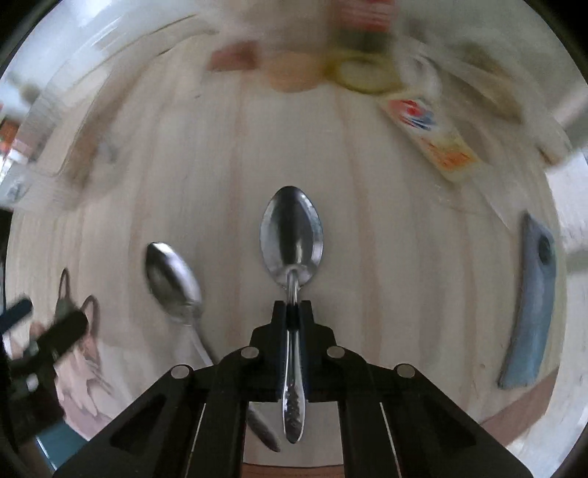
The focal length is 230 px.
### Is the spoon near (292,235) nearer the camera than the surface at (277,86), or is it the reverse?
the spoon near (292,235)

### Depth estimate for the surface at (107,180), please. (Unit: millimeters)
about 170 millimeters

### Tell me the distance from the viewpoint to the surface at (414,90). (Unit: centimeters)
about 14.6 centimeters

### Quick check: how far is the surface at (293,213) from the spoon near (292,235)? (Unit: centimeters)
about 1.3 centimeters

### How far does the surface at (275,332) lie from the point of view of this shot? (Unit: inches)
about 3.6 inches

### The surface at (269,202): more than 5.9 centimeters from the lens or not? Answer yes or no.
yes

